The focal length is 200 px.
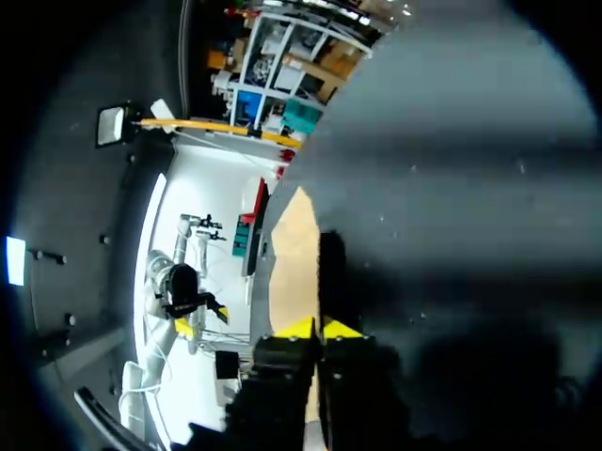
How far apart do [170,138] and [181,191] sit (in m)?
1.090

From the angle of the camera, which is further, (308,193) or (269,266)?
(269,266)

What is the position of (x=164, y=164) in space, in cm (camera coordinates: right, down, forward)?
(-274.8, -139.6, 260.5)

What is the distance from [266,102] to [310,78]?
30.29 inches

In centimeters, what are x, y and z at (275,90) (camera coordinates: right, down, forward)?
(-52.9, -200.3, 201.2)

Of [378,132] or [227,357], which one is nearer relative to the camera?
[378,132]

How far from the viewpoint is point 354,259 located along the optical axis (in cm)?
15.4

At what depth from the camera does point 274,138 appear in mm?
935

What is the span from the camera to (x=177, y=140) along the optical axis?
8.553 feet

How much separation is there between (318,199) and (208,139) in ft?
12.243

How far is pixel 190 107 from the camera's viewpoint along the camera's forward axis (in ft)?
8.075

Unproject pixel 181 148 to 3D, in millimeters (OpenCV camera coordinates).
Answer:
(-2502, -1731, 2752)

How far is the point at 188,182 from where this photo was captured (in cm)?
286.7

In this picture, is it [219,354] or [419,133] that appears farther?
[219,354]

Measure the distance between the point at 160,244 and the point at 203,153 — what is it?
5.943 ft

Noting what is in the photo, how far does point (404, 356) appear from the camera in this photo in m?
0.086

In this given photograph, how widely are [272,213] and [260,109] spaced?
8.726 feet

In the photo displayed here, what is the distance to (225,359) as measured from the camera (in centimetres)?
167.0

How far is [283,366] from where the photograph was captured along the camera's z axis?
0.067 metres

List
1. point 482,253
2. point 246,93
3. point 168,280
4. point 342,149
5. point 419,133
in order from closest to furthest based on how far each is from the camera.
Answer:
point 482,253, point 419,133, point 342,149, point 168,280, point 246,93

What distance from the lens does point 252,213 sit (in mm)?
1344

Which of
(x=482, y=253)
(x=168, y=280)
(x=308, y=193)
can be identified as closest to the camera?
(x=482, y=253)

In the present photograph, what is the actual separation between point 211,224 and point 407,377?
1633 millimetres
